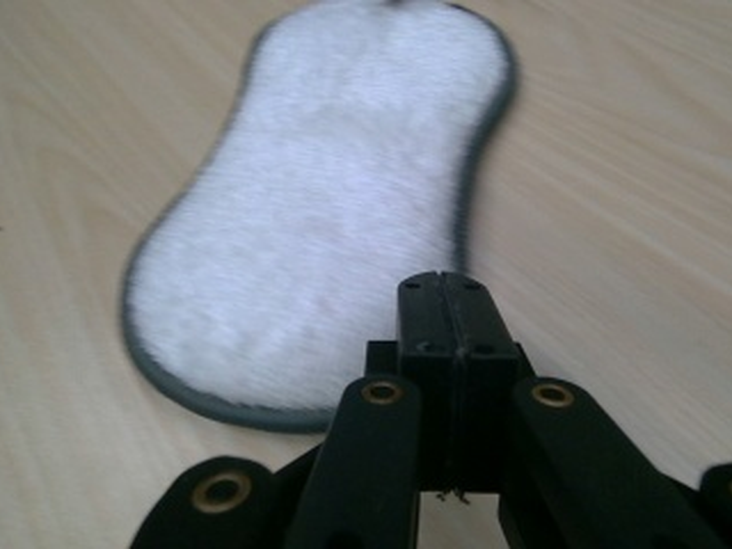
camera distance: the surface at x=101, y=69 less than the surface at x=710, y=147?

no

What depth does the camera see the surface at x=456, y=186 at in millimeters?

I'd estimate 159 mm.

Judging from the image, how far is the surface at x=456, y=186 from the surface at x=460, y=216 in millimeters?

Estimated: 12 mm.

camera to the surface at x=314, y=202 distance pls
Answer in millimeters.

163 mm or so.

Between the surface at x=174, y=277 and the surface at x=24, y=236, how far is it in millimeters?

Straight line: 62 mm.

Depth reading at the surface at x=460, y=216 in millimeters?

That's 154 mm.

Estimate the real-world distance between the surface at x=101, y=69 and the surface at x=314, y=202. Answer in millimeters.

The distance is about 126 mm.

